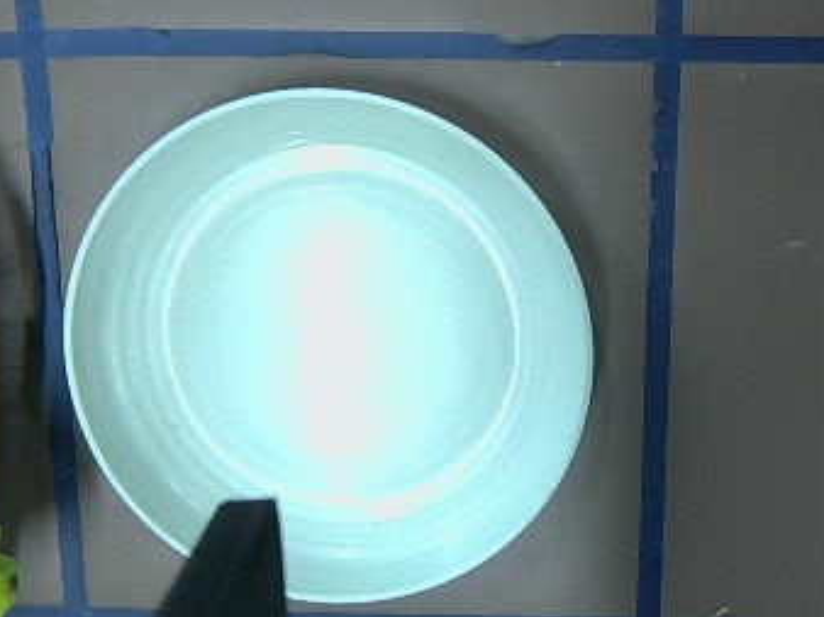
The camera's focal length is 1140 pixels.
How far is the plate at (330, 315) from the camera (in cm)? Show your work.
Actual size ≈ 19.7 cm
Edges: (83, 241), (577, 443)
Size in the image = √((577 − 83)² + (443 − 241)²) = 534 px
Distance from the camera = focal length × actual size ÷ size in the image = 1140 × 19.7 ÷ 534 = 42.1 cm
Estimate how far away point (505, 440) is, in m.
0.441
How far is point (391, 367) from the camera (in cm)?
44.4
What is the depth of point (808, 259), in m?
0.440
